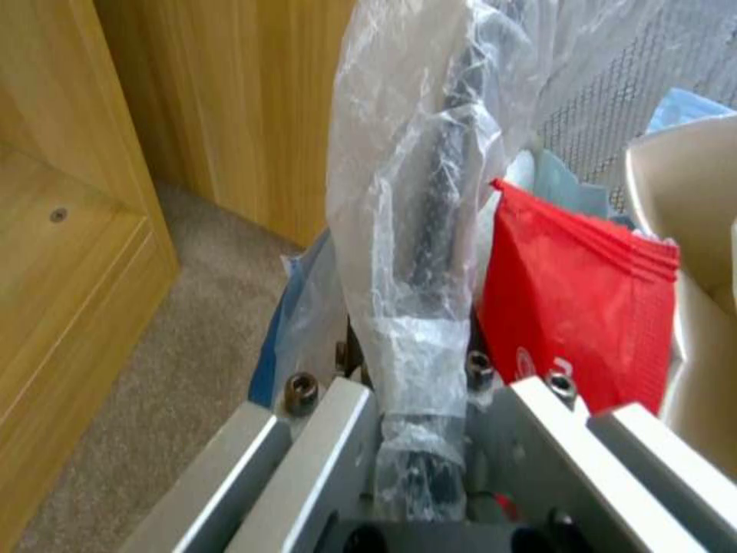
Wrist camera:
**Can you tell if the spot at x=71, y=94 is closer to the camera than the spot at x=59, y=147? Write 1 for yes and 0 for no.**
1

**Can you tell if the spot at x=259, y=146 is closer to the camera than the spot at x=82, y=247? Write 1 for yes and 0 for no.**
0

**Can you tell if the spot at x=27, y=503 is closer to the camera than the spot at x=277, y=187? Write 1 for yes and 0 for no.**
1

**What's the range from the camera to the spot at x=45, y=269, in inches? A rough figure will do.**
The distance from the camera to the spot at x=45, y=269 is 13 inches.

